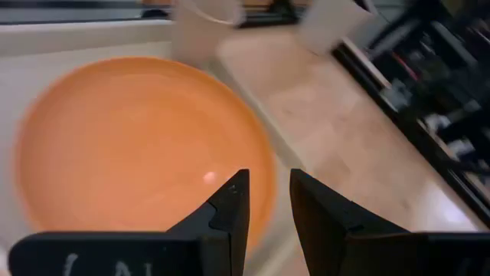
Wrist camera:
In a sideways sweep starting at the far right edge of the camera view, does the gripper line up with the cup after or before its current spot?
After
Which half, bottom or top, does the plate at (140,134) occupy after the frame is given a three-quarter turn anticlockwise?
Top
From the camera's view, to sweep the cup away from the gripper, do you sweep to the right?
No
